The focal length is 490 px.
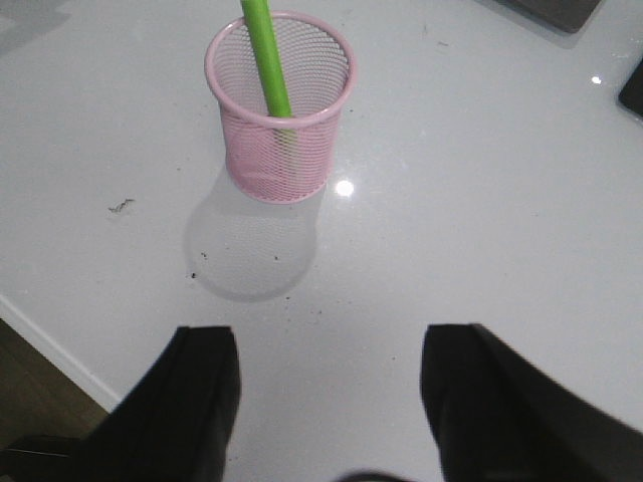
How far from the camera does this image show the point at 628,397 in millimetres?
319

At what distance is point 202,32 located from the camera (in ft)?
1.420

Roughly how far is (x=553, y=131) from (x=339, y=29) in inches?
8.07

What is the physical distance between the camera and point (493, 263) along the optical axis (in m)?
0.355

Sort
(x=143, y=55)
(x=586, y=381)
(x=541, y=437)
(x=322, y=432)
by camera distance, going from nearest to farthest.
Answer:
(x=541, y=437)
(x=322, y=432)
(x=586, y=381)
(x=143, y=55)

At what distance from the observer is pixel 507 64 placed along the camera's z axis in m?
0.445

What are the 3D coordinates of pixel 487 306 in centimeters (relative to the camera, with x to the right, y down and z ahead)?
(11.6, 5.3, 33.9)

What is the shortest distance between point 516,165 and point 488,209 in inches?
2.00

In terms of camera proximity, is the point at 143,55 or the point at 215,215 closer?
the point at 215,215

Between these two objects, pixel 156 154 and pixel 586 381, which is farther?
pixel 156 154

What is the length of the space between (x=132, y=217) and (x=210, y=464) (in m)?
0.289

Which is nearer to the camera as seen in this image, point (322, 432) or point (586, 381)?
point (322, 432)

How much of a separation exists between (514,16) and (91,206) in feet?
1.351

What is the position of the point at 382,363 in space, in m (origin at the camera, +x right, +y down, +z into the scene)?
(0.041, 0.085, 0.316)

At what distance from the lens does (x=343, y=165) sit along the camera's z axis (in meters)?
0.382

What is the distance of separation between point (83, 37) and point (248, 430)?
1.124 ft

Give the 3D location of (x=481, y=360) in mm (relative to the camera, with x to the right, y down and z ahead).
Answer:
(32, 26, 98)

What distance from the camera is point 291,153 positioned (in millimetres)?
306

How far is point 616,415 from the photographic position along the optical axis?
31.3 centimetres

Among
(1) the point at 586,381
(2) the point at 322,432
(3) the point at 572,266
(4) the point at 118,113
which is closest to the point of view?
(2) the point at 322,432

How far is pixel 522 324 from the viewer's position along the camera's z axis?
336 mm

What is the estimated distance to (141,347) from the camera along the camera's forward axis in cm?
30.8

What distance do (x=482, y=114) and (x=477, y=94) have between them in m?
0.022
